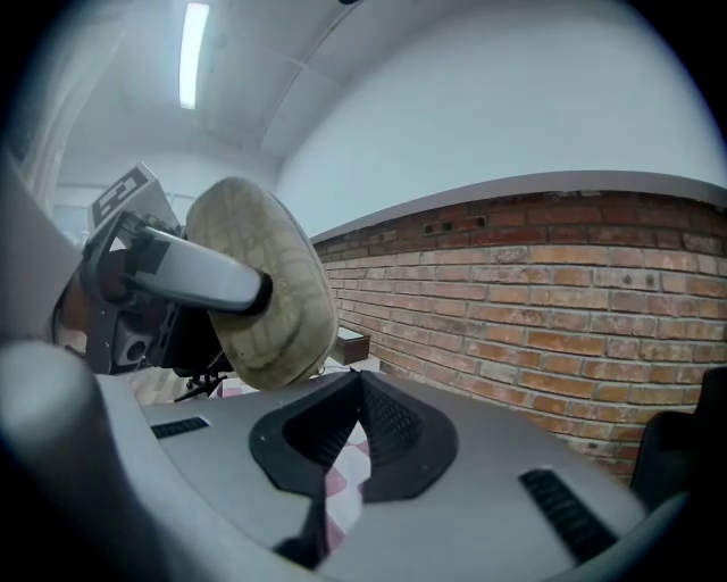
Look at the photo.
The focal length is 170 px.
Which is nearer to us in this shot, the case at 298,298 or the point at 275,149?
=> case at 298,298
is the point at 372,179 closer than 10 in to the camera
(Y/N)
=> N
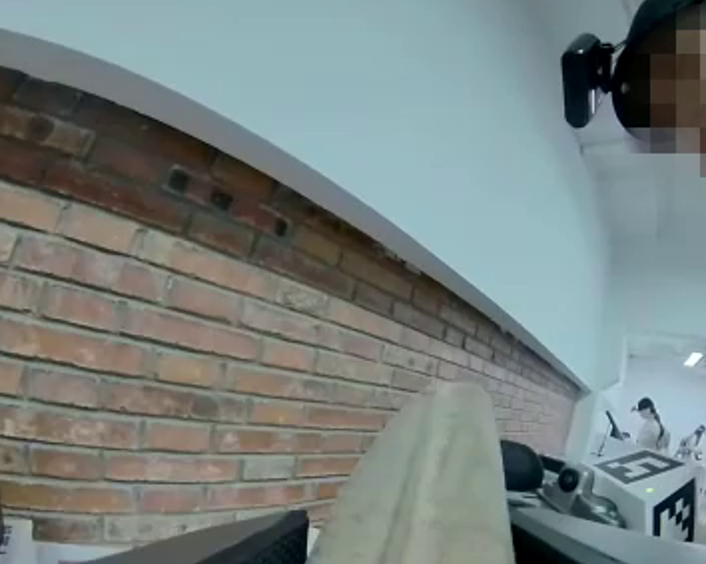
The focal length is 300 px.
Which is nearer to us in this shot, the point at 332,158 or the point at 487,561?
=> point at 487,561
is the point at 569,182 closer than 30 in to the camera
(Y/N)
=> N
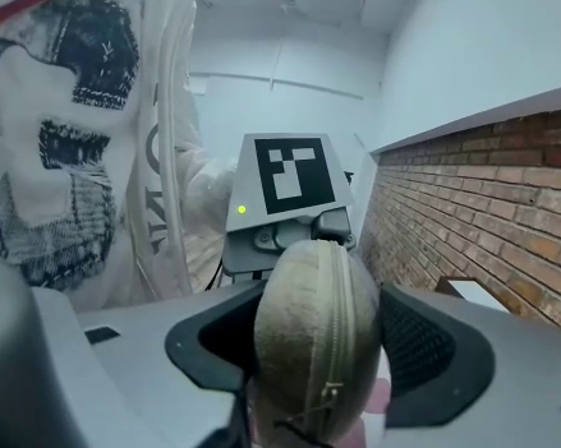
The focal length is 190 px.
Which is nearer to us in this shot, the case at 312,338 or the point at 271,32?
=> case at 312,338
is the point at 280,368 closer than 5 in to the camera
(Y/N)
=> Y
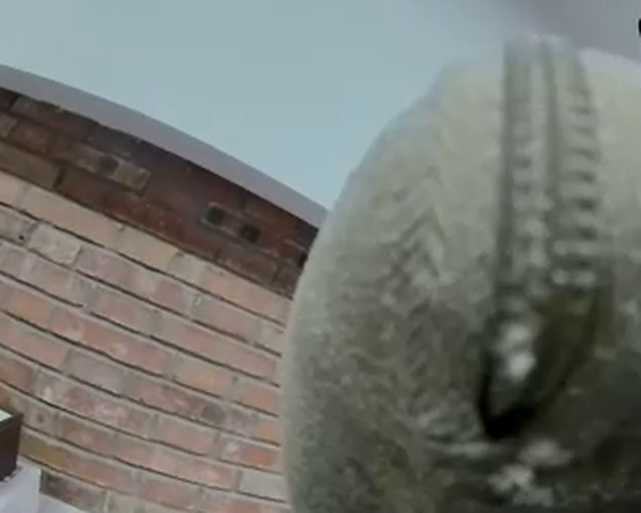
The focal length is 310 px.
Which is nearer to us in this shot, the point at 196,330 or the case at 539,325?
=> case at 539,325
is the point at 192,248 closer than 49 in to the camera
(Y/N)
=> Y
